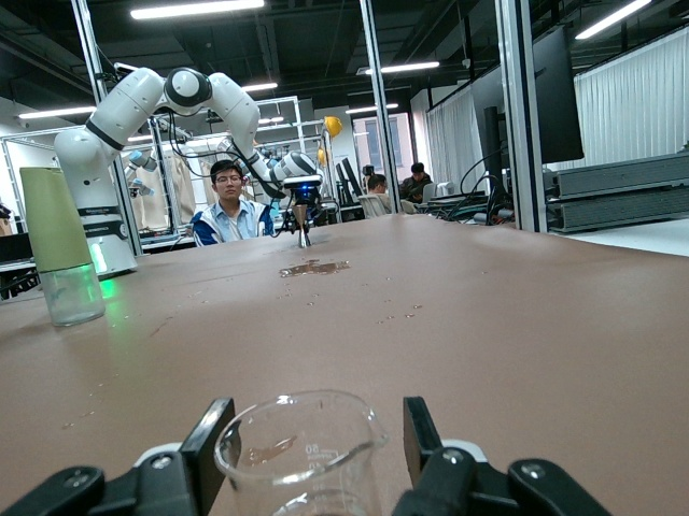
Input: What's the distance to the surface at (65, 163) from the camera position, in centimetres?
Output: 103.9
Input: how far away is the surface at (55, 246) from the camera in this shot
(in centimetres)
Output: 59.2
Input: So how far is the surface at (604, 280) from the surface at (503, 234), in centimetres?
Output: 39.6
